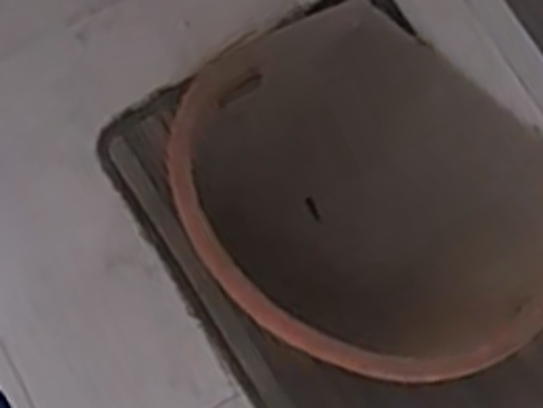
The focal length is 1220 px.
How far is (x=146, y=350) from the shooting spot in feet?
4.456

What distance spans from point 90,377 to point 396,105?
1.487 feet

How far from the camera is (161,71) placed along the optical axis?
142.9 cm

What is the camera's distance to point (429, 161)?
133.7 centimetres

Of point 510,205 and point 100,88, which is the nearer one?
point 510,205

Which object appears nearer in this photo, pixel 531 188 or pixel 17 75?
pixel 531 188

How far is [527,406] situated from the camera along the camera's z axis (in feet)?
4.182

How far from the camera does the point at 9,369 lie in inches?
53.63

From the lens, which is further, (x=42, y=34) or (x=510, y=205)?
(x=42, y=34)

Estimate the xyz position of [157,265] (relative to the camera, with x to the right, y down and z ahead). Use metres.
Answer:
(-0.128, 0.069, 1.368)

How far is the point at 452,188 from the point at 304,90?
0.197m

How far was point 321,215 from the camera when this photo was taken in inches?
53.84

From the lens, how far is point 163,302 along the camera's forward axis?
4.477 ft

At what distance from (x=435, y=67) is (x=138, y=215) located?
36.9cm

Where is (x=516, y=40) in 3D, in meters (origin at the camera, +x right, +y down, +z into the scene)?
(0.282, -0.187, 1.394)

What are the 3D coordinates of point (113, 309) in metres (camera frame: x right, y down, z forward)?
(-0.177, 0.118, 1.371)

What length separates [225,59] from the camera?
4.402ft

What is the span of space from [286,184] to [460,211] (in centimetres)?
19.9

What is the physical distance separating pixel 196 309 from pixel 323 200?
0.609 ft

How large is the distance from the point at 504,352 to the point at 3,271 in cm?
57.1

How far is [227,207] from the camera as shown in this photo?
4.545 feet
